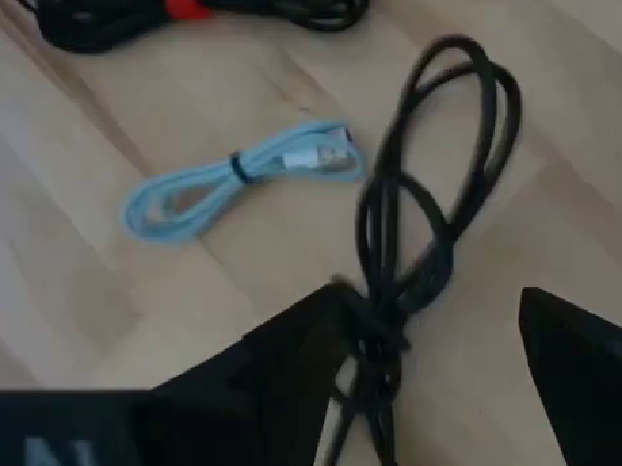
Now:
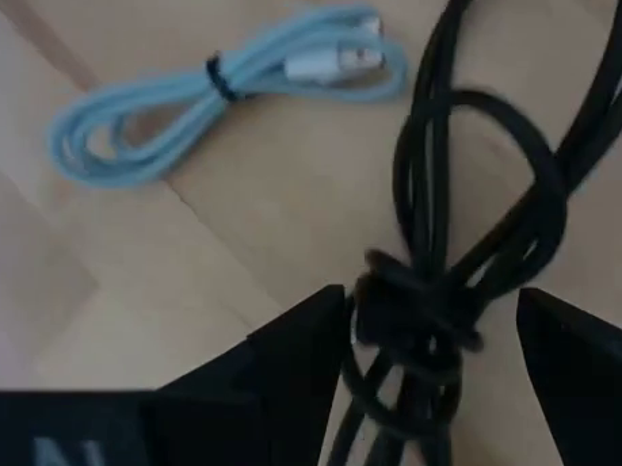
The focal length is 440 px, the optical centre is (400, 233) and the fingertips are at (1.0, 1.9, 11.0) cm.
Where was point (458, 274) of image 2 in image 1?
[393, 296]
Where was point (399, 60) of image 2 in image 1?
[360, 155]
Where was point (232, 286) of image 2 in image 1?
[241, 317]
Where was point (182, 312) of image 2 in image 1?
[202, 337]
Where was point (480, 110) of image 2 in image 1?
[408, 190]
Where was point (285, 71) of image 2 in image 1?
[283, 163]
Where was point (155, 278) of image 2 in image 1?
[184, 311]
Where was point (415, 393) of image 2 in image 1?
[367, 381]
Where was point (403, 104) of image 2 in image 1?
[365, 184]
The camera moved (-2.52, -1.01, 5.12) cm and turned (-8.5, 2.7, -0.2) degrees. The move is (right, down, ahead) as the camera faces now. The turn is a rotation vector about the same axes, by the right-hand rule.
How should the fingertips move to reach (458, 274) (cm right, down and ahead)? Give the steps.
Match in image 1: (393, 296)
Lens distortion: small
Corrected for the turn = (393, 296) rotated by (8.5, -2.7, 0.2) degrees = (372, 230)
Shift in x = 372 - 458 = -86 px
Pixels from centre = 372 - 400 = -28 px
Depth = (focal length × move right - pixels from centre × move ahead) / shift = (440 × (-2.52) - (-28) × 5.12) / (-86) = (-1108.8 - (-143.36)) / (-86) = -965.44 / (-86) = 11.2 cm
Right of the camera = (x - centre x) × depth / focal length = (458 - 400) × 11.2 / 440 = 1.5 cm
Down from the camera = (y - centre y) × depth / focal length = (274 - 233) × 11.2 / 440 = 1.0 cm
From the fingertips = (right, down, depth) - fingertips = (1.5, 1.0, 11.2) - (1.0, 1.9, 11.0) = (0.5, -0.9, 0.2) cm
Between the fingers? maybe
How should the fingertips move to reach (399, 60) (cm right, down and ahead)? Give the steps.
Match in image 1: (360, 155)
Lens distortion: small
Corrected for the turn = (360, 155) rotated by (8.5, -2.7, 0.2) degrees = (337, 84)
Shift in x = 337 - 399 = -62 px
Pixels from centre = 337 - 400 = -63 px
Depth = (focal length × move right - pixels from centre × move ahead) / shift = (440 × (-2.52) - (-63) × 5.12) / (-62) = (-1108.8 - (-322.56)) / (-62) = -786.24 / (-62) = 12.7 cm
Right of the camera = (x - centre x) × depth / focal length = (399 - 400) × 12.7 / 440 = 0.0 cm
Down from the camera = (y - centre y) × depth / focal length = (60 - 233) × 12.7 / 440 = -5.0 cm
From the fingertips = (right, down, depth) - fingertips = (0.0, -5.0, 12.7) - (1.0, 1.9, 11.0) = (-1.0, -6.9, 1.7) cm
Between the fingers? no
